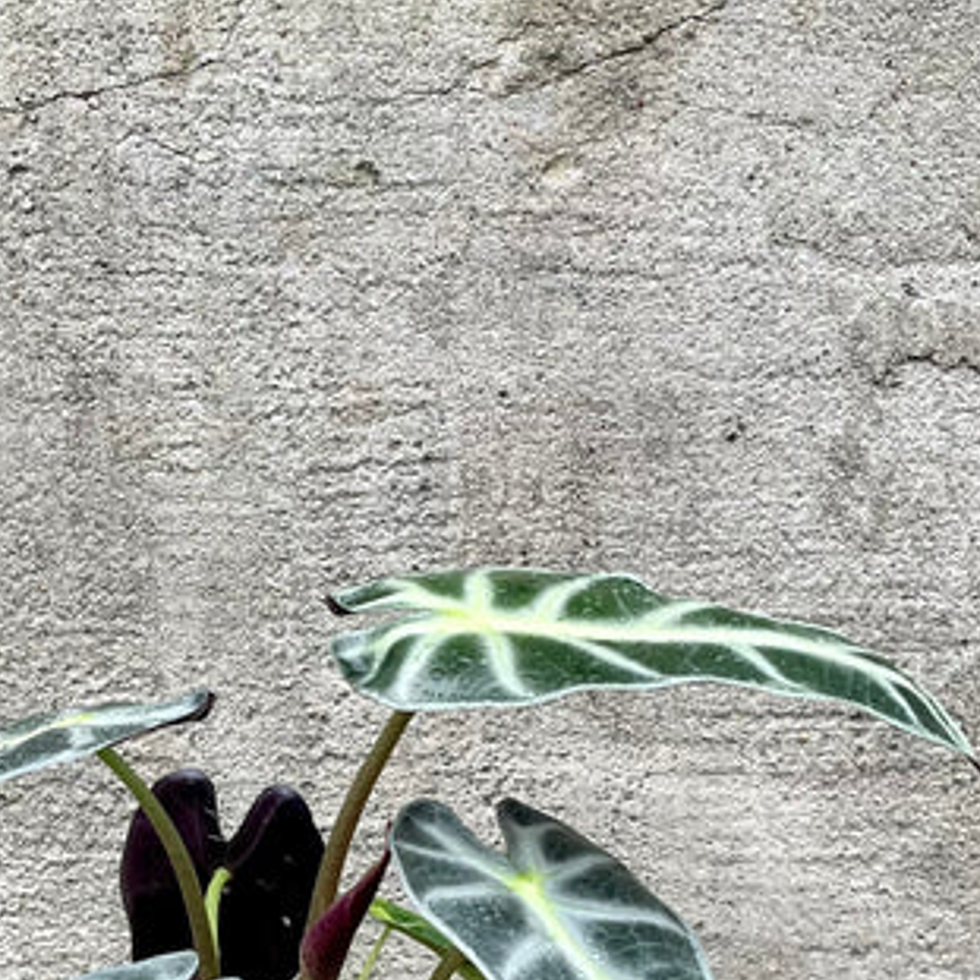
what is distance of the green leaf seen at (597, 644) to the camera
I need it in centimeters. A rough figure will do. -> About 62 cm.
